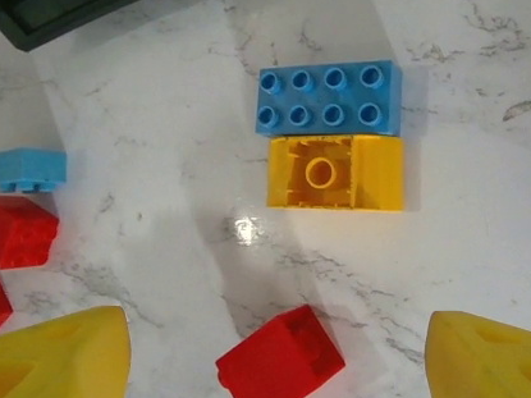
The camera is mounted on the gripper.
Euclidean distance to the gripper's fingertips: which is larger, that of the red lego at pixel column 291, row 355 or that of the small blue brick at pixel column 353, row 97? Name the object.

The small blue brick.

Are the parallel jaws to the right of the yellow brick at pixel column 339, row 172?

No.

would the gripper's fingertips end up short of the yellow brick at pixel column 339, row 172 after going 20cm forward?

No.

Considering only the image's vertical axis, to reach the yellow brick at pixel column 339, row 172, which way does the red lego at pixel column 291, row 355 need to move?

Up.

